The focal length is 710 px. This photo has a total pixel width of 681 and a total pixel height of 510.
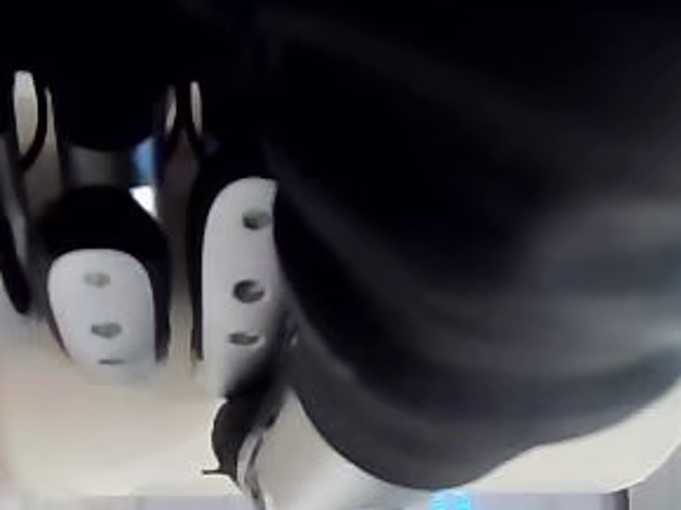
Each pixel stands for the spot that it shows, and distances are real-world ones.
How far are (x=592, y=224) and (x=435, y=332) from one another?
0.018 m

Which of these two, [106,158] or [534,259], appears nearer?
[534,259]

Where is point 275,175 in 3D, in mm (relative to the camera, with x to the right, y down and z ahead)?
(-7, -8, 80)

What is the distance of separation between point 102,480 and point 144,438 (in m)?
0.016

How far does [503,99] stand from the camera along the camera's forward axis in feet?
0.199

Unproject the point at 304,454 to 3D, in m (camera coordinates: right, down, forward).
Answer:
(-0.005, 0.029, 0.101)

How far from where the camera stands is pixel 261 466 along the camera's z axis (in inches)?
4.42

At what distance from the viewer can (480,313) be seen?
7.2 centimetres

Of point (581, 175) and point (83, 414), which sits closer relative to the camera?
point (581, 175)

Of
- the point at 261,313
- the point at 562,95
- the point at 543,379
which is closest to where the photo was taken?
the point at 562,95

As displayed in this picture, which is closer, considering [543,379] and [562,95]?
[562,95]

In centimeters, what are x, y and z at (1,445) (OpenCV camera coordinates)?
(-7.1, 3.9, 13.5)

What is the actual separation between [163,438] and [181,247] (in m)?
0.050

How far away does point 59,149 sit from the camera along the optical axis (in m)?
0.095

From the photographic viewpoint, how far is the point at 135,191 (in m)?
0.097

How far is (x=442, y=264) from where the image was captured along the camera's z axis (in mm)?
69

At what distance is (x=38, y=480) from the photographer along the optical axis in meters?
0.142

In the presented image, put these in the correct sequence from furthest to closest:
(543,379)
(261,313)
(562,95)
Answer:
1. (261,313)
2. (543,379)
3. (562,95)

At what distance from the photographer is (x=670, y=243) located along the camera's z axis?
0.225 ft

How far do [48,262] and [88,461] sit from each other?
0.063 metres

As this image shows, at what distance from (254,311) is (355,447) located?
0.085ft

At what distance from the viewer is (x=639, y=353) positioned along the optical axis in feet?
0.262

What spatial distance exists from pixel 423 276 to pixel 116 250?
1.72 inches
